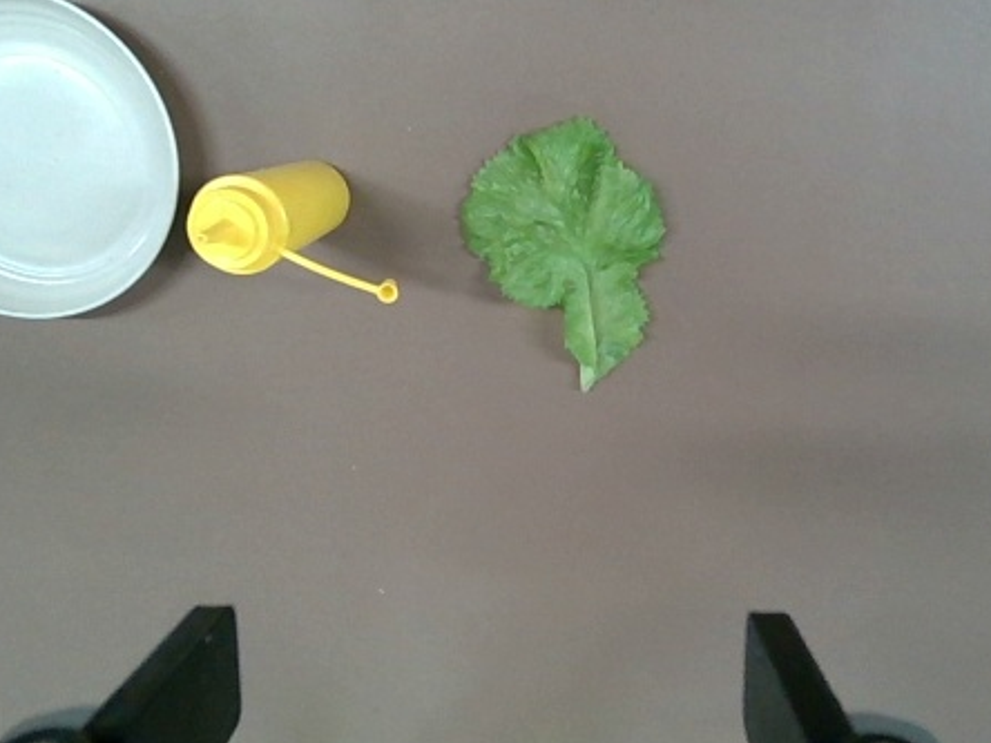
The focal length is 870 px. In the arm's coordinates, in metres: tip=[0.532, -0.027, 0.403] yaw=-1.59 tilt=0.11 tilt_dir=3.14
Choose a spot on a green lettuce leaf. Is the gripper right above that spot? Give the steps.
Green lettuce leaf: pixel (563, 224)
Spot straight below the gripper: (531, 277)
Error right in the picture: about 0.020 m
Error up in the picture: about 0.032 m
Picture right, in the arm's axes = (cos(yaw), sin(yaw)) = (cos(-1.59), sin(-1.59)) = (-0.019, -1.000)
Picture up, in the arm's axes = (-sin(yaw), cos(yaw)) = (1.000, -0.019)
Move = error right * picture right + error up * picture up = 0.020 * (-0.019, -1.000) + 0.032 * (1.000, -0.019) = (0.032, -0.021) m
Target = tip + move = (0.532, -0.027) + (0.032, -0.021) = (0.564, -0.048) m
Distance to move = sqrt(0.032^2 + (-0.021)^2) = 0.038 m
Lined up (within 0.02 m)? 0.038 >= 0.02, so no
